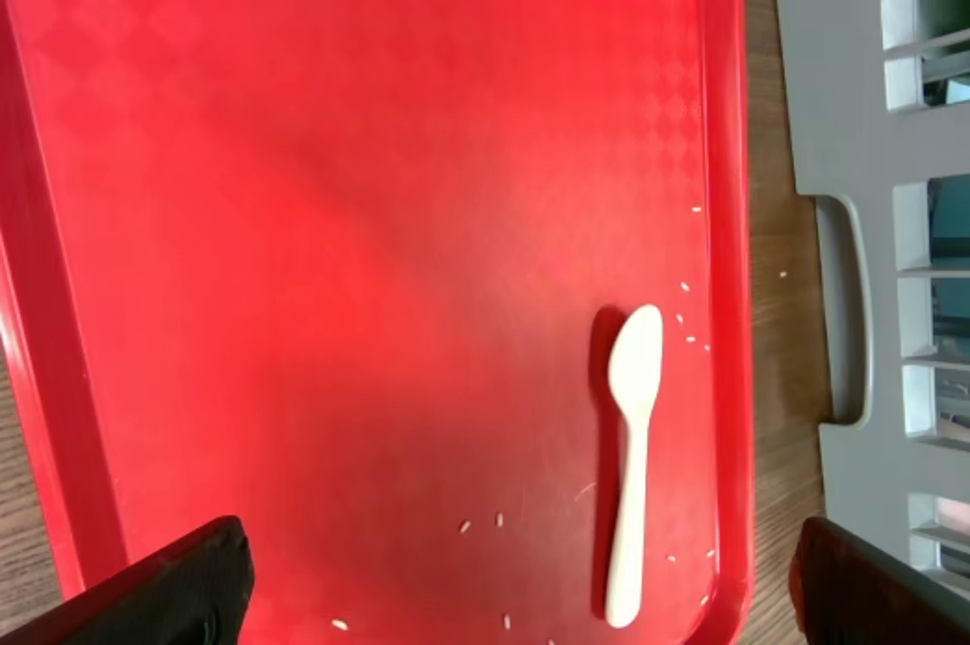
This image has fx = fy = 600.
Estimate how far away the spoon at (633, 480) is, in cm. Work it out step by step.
Real size ≈ 15.4 cm
Edges: (631, 622), (636, 312)
Size in pixels = √((636 - 631)² + (622 - 312)²) = 310 px
Depth = focal length · real size / size in pixels = 600 · 15.4 / 310 = 29.8 cm
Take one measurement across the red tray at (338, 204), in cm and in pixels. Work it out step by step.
Real size ≈ 30.1 cm
Edges: (2, 332), (748, 332)
Size in pixels = 748 - 2 = 746 px
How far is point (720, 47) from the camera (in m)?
0.296
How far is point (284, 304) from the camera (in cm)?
19.8
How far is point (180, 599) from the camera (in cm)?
7.6
